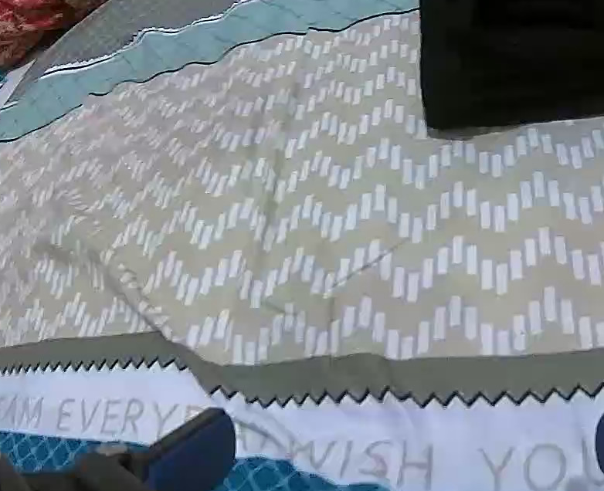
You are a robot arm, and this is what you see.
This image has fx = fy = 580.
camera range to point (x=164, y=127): 405 millimetres
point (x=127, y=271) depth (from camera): 314 millimetres
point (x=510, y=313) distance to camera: 218 millimetres
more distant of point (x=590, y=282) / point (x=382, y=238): point (x=382, y=238)
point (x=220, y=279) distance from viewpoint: 288 millimetres
